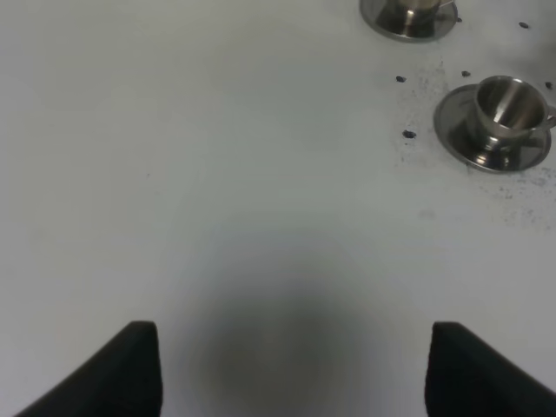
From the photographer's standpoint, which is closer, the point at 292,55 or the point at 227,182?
the point at 227,182

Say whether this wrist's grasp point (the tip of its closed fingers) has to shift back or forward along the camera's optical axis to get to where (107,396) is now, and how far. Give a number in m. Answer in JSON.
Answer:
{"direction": "back", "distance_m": 0.034}

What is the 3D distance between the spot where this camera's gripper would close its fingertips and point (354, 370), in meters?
0.224

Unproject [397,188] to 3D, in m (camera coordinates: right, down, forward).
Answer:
(0.089, -0.018, 0.410)

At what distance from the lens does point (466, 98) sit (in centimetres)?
44.5

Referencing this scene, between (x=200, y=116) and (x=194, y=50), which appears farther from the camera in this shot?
(x=194, y=50)

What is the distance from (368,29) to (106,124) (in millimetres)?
259

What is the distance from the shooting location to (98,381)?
9.2 cm

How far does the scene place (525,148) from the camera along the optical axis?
42.4 cm

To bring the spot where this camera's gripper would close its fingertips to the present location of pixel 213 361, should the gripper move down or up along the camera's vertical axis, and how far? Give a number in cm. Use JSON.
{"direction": "down", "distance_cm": 6.4}

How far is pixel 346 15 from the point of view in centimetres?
51.5

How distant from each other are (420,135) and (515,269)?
13.2 centimetres

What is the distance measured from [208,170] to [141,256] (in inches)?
3.39

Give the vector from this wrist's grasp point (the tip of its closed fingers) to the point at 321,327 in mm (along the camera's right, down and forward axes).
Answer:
(22, 46, 222)

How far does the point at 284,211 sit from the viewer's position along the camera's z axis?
0.393 meters

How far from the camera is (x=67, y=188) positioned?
39.2 cm

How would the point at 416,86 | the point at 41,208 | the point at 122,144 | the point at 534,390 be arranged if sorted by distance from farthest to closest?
the point at 416,86
the point at 122,144
the point at 41,208
the point at 534,390

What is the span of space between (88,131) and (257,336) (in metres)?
0.215

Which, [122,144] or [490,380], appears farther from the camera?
[122,144]

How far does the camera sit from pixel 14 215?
14.87 inches

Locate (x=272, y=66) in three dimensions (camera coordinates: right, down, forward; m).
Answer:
(-0.009, -0.130, 0.472)

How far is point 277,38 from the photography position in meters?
0.492

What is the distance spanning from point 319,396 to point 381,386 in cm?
4.0

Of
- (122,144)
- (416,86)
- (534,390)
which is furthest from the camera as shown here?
(416,86)

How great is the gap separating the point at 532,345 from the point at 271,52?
1.047 feet

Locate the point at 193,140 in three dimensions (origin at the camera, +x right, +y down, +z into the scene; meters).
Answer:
(-0.072, -0.057, 0.423)

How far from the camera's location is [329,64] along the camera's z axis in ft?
1.566
